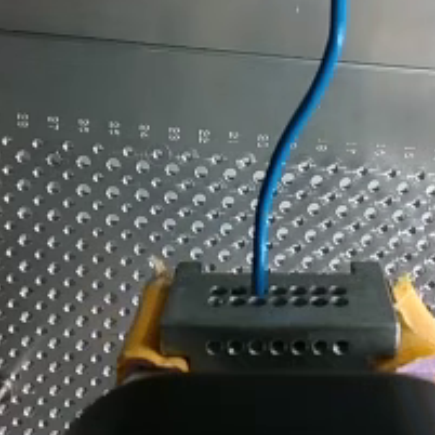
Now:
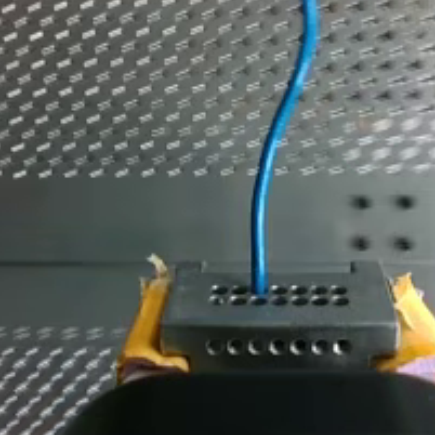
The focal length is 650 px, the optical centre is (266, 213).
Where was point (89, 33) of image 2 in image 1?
out of view
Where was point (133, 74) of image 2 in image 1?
out of view
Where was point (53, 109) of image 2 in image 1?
out of view
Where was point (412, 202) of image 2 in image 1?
out of view
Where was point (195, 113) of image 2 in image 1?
out of view
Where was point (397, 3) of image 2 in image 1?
out of view
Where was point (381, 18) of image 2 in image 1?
out of view
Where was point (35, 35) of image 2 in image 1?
out of view
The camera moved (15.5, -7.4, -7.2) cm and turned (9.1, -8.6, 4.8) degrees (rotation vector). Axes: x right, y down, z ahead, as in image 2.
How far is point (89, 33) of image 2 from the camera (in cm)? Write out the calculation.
Match in image 1: out of view, so can't triangulate
Depth by eye ≈ 47.4 cm
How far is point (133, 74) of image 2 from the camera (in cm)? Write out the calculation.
Match in image 1: out of view, so can't triangulate
Depth by eye ≈ 47.5 cm
